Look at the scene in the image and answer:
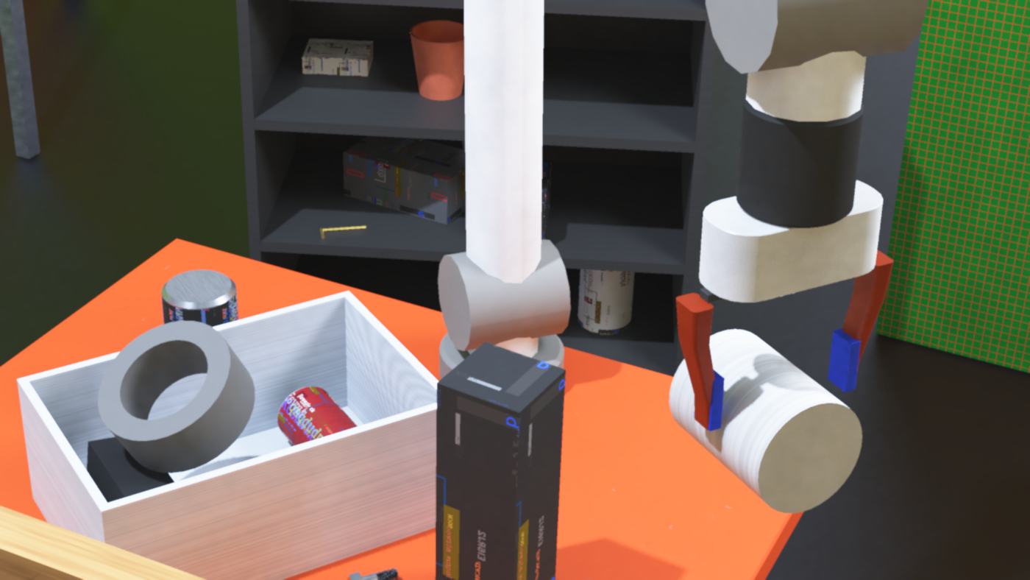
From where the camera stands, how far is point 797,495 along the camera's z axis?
1145 mm

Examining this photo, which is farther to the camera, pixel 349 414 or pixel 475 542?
pixel 349 414

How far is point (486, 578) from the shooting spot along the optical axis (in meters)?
1.365

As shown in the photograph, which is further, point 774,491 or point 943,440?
point 943,440

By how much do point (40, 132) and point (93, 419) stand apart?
7.095ft

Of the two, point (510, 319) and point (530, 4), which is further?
point (510, 319)

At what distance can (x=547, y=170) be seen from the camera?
96.93 inches

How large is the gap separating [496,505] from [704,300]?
297 millimetres

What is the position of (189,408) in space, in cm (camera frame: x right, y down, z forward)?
(-25.3, 9.2, 139.5)

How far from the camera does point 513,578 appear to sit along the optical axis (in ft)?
4.431

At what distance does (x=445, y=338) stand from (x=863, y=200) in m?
0.655

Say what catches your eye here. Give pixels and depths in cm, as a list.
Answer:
- mug (772, 425): 111.6 cm

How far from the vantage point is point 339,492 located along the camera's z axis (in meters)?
1.431

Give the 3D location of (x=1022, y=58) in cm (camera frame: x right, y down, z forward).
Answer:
(75.0, -34.2, 265.8)

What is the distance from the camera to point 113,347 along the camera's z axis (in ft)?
5.682

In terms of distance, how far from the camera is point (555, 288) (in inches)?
64.15

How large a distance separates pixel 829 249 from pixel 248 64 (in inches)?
52.38

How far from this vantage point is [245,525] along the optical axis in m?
1.395
